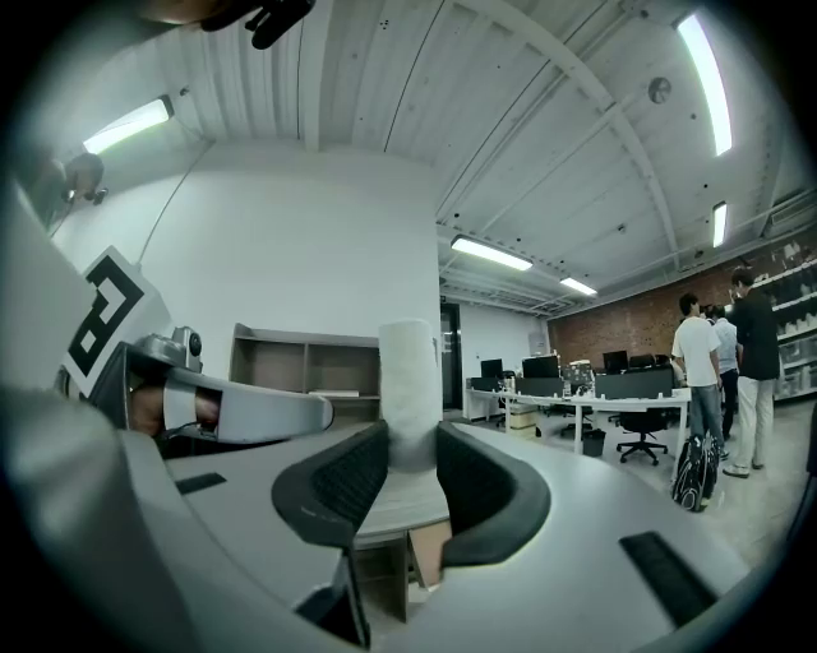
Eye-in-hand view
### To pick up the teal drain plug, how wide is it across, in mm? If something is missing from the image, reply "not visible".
not visible

### Point to a cylinder. If something is missing from the image, reply "not visible".
column 409, row 378

